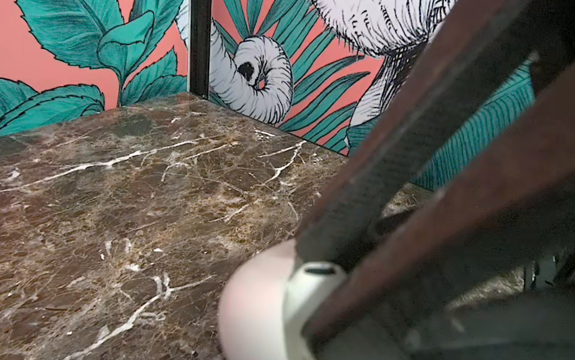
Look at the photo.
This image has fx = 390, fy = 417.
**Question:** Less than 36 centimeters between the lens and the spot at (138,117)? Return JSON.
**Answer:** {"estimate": false}

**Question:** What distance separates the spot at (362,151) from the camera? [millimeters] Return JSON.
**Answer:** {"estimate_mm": 72}

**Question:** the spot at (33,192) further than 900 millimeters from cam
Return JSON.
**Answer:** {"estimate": false}

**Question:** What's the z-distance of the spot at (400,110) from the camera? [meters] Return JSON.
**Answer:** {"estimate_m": 0.07}

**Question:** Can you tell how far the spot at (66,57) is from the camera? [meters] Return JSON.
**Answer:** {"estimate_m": 0.71}

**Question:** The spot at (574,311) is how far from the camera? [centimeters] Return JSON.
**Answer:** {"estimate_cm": 6}

